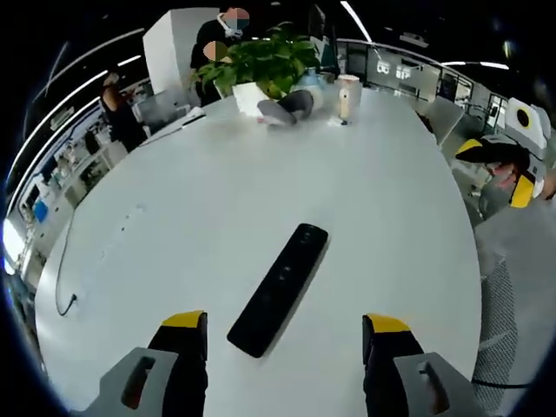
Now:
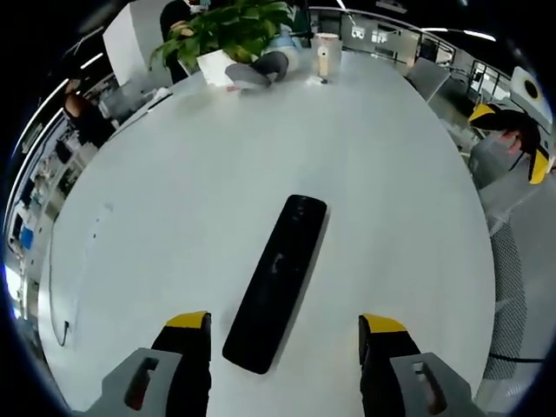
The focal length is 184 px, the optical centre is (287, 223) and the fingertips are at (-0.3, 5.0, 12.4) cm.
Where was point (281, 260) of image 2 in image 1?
[288, 271]
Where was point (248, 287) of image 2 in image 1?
[256, 290]
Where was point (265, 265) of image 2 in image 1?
[273, 274]
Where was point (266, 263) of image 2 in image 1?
[274, 272]
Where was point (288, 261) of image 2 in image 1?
[293, 273]
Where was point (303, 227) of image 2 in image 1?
[308, 248]
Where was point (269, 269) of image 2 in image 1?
[277, 277]
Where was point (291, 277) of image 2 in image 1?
[292, 286]
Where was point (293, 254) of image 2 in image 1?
[297, 268]
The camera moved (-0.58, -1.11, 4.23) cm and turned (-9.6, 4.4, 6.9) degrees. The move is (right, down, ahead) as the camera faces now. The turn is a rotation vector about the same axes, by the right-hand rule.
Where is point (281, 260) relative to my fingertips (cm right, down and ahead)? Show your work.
Match in image 1: (288, 271)
Lens distortion: small
Without the rotation = (288, 271) rotated by (9.6, -4.4, -6.9) degrees = (278, 240)
Disparity in y = 240 - 260 = -20 px
Pixels from centre = 240 - 223 = 17 px
Depth = (focal length × move down - pixels from centre × move ahead) / disparity = (184 × (-1.11) - 17 × 4.23) / (-20) = (-204.24 - 71.91) / (-20) = -276.15 / (-20) = 13.8 cm
Right of the camera = (x - centre x) × depth / focal length = (281 - 287) × 13.8 / 184 = -0.5 cm
Down from the camera = (y - centre y) × depth / focal length = (260 - 223) × 13.8 / 184 = 2.8 cm
From the fingertips = (right, down, depth) - fingertips = (-0.5, 2.8, 13.8) - (-0.3, 5.0, 12.4) = (-0.2, -2.2, 1.4) cm
Between the fingers? no
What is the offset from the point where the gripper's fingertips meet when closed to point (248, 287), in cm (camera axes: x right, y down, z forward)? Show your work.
Match in image 1: (256, 290)
Lens distortion: small
Without the rotation = (256, 290) rotated by (9.6, -4.4, -6.9) degrees = (249, 261)
Disparity in y = 261 - 287 = -26 px
Pixels from centre = 261 - 223 = 38 px
Depth = (focal length × move down - pixels from centre × move ahead) / disparity = (184 × (-1.11) - 38 × 4.23) / (-26) = (-204.24 - 160.74) / (-26) = -364.98 / (-26) = 14.0 cm
Right of the camera ≈ -3.1 cm
Down from the camera ≈ 5.1 cm
From the fingertips = (right, down, depth) - fingertips = (-3.1, 5.1, 14.0) - (-0.3, 5.0, 12.4) = (-2.8, 0.1, 1.6) cm
Between the fingers? no
